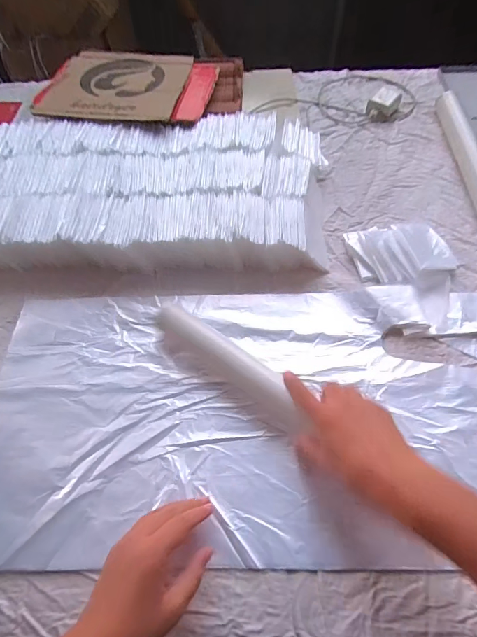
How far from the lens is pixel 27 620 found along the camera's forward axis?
13.59 inches

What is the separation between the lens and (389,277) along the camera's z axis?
50.8cm

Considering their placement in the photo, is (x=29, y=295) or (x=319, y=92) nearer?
(x=29, y=295)

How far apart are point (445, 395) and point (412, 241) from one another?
0.701 feet

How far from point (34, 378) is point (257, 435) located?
271 mm

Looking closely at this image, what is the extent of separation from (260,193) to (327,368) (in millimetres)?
259

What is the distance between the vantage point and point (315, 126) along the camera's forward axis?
0.714 meters

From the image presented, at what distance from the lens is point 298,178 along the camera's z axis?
561 millimetres

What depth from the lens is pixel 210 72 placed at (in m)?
0.729

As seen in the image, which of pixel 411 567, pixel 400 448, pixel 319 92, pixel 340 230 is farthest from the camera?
pixel 319 92

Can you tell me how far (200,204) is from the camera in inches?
21.05

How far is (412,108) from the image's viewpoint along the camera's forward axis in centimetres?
72.6

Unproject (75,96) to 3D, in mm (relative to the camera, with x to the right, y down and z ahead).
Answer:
(-281, -382, 671)

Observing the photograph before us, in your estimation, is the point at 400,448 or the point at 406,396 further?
the point at 406,396

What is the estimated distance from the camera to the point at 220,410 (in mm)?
440

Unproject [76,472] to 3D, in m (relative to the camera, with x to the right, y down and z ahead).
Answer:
(-0.169, 0.161, 0.407)

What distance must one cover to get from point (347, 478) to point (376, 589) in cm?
11.0

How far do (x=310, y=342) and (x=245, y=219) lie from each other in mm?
182

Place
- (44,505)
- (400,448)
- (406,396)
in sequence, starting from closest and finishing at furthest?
(400,448), (44,505), (406,396)

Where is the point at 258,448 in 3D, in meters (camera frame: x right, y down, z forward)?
(0.021, 0.139, 0.415)

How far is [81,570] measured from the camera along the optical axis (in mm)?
365

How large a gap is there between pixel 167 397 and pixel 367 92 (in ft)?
2.312

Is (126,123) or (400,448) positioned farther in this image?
(126,123)
